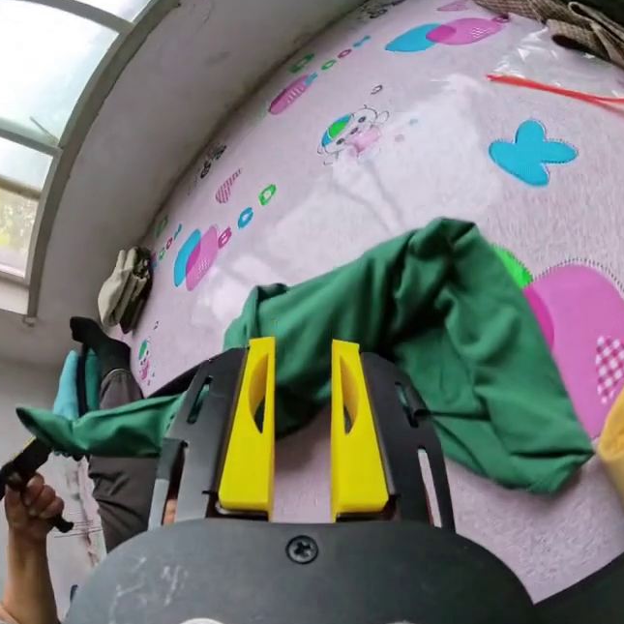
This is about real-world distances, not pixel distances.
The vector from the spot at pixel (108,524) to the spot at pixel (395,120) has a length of 88.7 cm.
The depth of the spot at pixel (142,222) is 110.9 cm.
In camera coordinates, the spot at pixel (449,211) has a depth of 28.1 cm.
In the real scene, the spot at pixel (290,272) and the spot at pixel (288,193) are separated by 17.5 cm, point to point.
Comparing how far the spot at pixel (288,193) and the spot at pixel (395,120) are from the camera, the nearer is the spot at pixel (395,120).
